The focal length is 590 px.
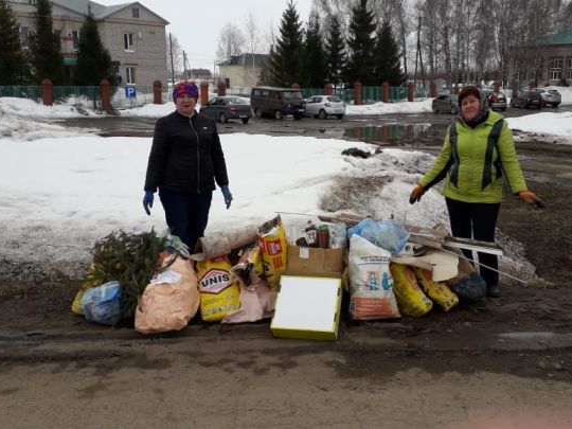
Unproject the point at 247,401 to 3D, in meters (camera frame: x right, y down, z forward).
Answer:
(-0.21, 1.04, 3.27)

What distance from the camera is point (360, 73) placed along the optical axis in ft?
161

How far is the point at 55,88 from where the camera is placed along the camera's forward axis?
37.6 m

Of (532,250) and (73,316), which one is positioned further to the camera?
(532,250)

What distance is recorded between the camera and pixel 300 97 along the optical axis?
3280 centimetres

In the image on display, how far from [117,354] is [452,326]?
2.38m

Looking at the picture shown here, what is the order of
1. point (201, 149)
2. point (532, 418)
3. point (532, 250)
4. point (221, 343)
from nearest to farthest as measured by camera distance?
point (532, 418)
point (221, 343)
point (201, 149)
point (532, 250)

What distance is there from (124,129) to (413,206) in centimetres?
1779

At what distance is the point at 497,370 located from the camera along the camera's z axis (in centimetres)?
356

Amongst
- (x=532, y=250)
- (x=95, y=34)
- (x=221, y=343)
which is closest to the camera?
(x=221, y=343)

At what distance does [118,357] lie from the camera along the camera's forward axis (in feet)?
12.8

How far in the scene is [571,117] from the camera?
24.5 metres

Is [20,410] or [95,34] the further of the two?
[95,34]

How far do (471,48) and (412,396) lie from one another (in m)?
67.3

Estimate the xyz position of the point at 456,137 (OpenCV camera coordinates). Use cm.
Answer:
(139, -63, 470)

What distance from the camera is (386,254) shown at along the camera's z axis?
14.4ft

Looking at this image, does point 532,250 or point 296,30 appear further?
point 296,30

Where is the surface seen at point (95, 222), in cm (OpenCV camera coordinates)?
(-213, 10, 673)

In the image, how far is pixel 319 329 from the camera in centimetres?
402

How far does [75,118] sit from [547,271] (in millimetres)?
31196

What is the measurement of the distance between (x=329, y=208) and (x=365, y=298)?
11.2 ft

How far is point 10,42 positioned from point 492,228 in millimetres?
41801

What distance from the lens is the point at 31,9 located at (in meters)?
51.9
